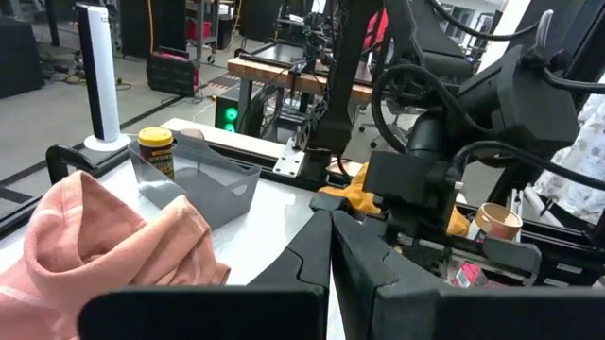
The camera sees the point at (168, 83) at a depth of 353.9cm.
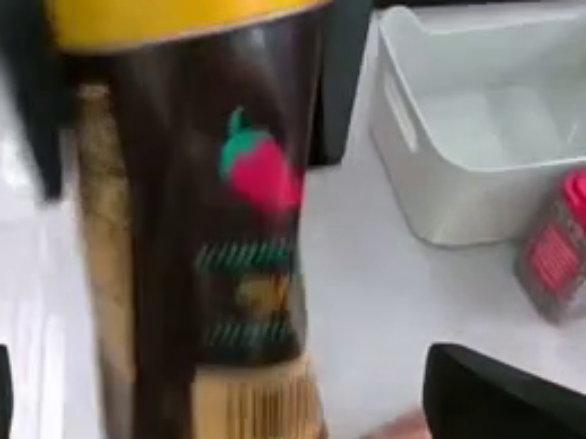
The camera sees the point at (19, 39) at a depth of 11.7cm.
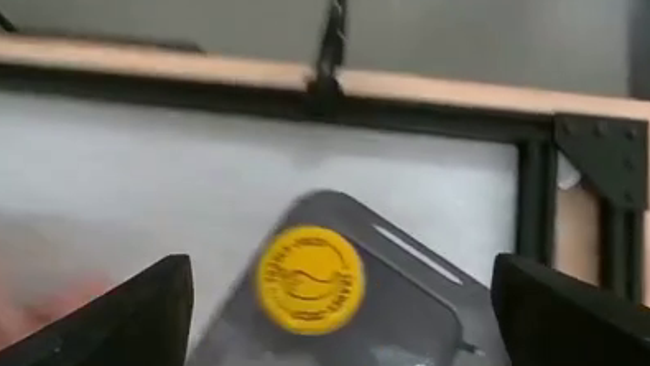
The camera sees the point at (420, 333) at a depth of 35.1cm.
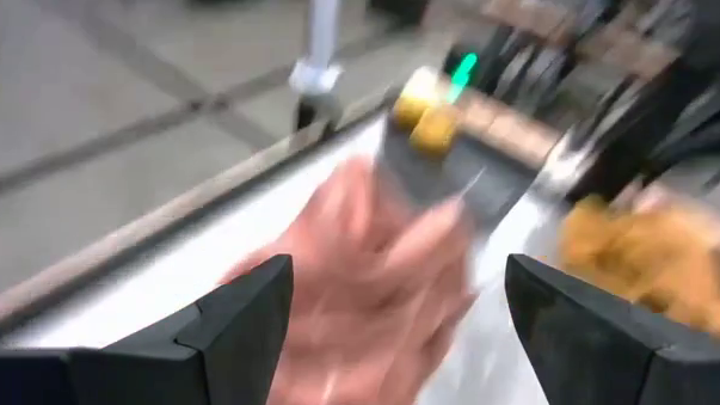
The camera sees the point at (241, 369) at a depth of 7.3cm.
